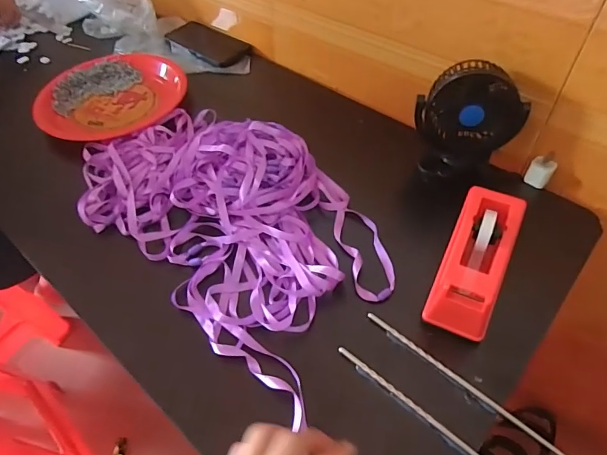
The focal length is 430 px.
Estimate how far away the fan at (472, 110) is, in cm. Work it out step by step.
Edge pixels: (414, 112), (530, 112)
Actual span ≈ 14.3 cm
Span in pixels = 530 − 414 = 116 px
Distance from the camera = focal length × actual span ÷ span in pixels = 430 × 14.3 ÷ 116 = 53.0 cm
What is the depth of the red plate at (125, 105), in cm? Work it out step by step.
Edge pixels: (32, 117), (186, 76)
Actual span ≈ 25.4 cm
Span in pixels = √((186 − 32)² + (117 − 76)²) = 159 px
Distance from the camera = focal length × actual span ÷ span in pixels = 430 × 25.4 ÷ 159 = 68.7 cm
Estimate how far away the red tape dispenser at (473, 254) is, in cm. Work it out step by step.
Edge pixels: (497, 191), (450, 332)
Actual span ≈ 15.2 cm
Span in pixels = √((497 − 450)² + (332 − 191)²) = 149 px
Distance from the camera = focal length × actual span ÷ span in pixels = 430 × 15.2 ÷ 149 = 43.9 cm
